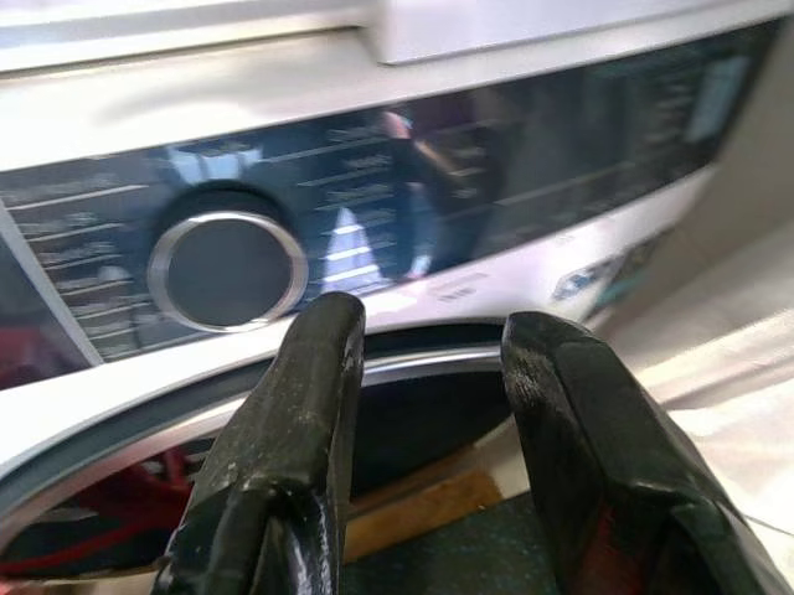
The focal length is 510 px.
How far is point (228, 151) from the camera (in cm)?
16.4
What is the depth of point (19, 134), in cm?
13.8
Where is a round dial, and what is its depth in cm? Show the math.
Location: (227, 269)
Edges: (149, 271), (307, 271)
Size in pixels = 307 − 149 = 158 px
Real size ≈ 5.5 cm
Distance from the camera = focal length × real size ÷ size in pixels = 510 × 5.5 ÷ 158 = 17.8 cm
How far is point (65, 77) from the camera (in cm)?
13.8
